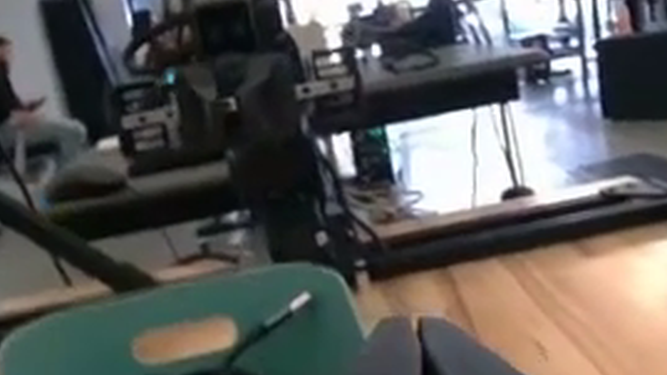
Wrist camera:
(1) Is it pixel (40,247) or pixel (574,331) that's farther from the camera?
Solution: pixel (40,247)
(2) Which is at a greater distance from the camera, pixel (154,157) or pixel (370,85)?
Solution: pixel (370,85)
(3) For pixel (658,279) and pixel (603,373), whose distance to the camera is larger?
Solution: pixel (658,279)
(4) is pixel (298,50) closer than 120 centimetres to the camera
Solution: yes
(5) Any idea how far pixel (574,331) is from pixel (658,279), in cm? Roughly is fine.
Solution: about 12 centimetres
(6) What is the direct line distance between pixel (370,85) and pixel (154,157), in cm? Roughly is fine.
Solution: about 57 centimetres
